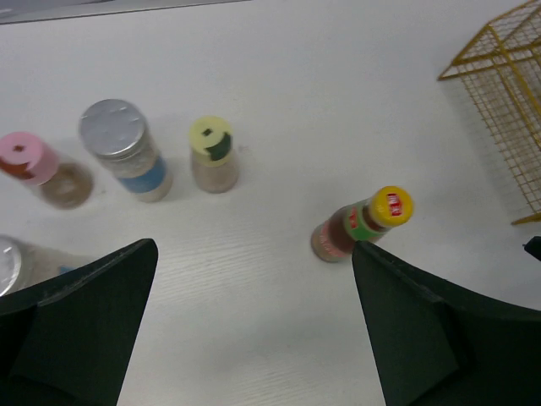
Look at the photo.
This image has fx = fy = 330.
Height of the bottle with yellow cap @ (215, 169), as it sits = 10.4 centimeters
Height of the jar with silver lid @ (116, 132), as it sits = 14.7 centimeters
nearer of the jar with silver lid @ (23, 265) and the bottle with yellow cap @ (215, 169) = The jar with silver lid
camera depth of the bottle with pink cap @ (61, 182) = 37.3 centimeters
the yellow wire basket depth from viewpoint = 54.1 centimeters
